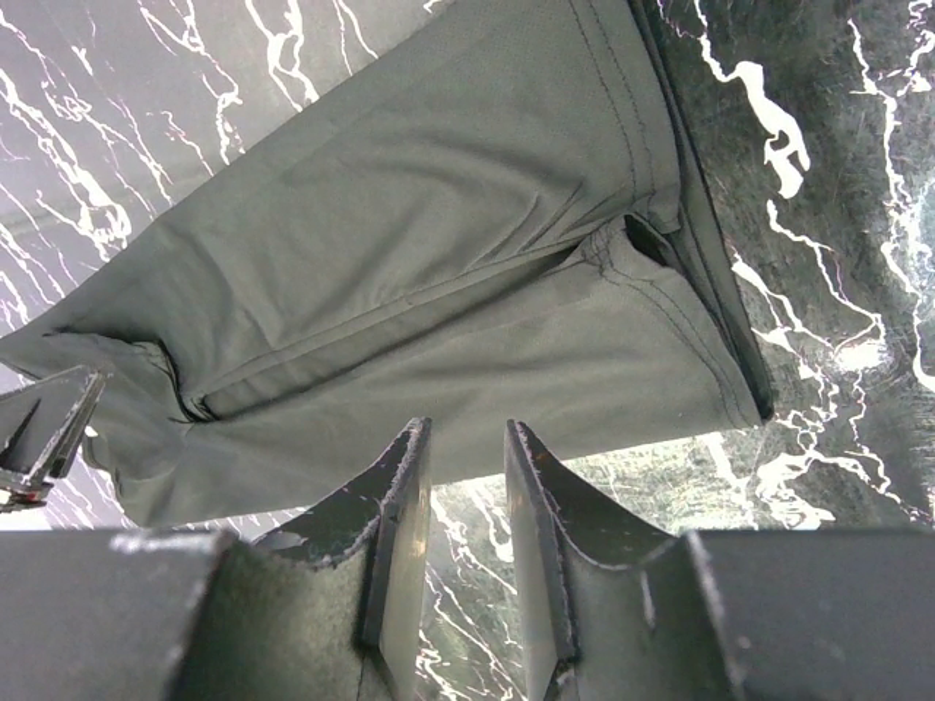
<question>the depth at the cloth at (420, 251)? Reply in plain English.</question>
<answer>Somewhere near 29.6 centimetres.</answer>
<question>State the lateral offset of the cloth at (420, 251) with respect to the gripper tips. Reply in plain English.</question>
<answer>Something like 2.5 centimetres to the left.</answer>
